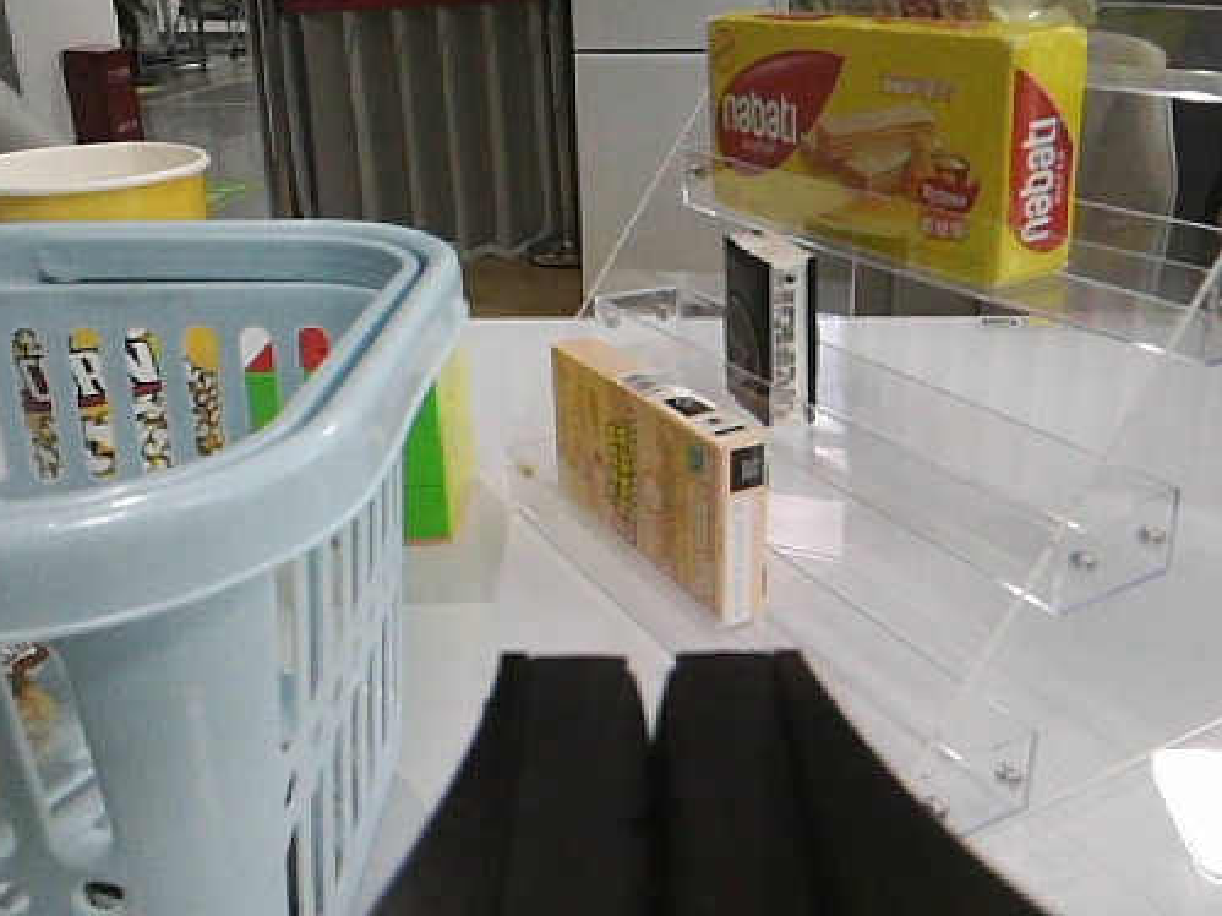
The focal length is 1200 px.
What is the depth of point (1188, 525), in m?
0.583
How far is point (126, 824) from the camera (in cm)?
24.3
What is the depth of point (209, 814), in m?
0.250
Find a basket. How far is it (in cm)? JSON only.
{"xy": [128, 432], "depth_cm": 41.4}
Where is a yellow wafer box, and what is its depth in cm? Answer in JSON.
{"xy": [912, 140], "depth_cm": 47.1}
